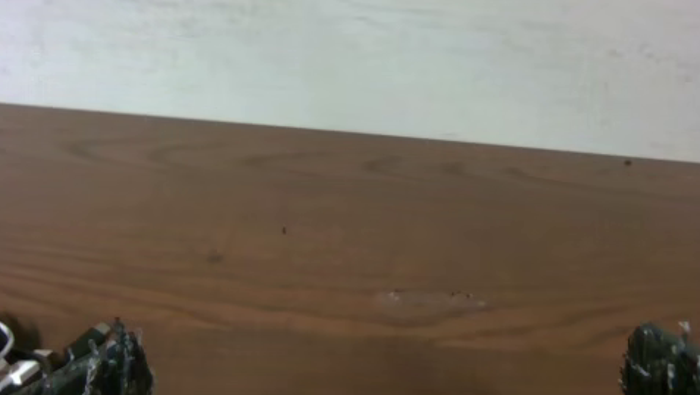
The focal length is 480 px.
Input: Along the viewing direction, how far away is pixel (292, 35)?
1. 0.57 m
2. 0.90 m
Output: 1
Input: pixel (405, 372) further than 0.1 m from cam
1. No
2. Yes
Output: 2
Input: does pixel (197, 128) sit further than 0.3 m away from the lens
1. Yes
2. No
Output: 1
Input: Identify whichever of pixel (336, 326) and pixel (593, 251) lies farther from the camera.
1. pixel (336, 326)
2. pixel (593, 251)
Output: 2
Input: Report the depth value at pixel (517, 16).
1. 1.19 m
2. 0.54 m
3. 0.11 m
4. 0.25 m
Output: 2
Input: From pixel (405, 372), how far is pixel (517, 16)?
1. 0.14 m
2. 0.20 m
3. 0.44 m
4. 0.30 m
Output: 3
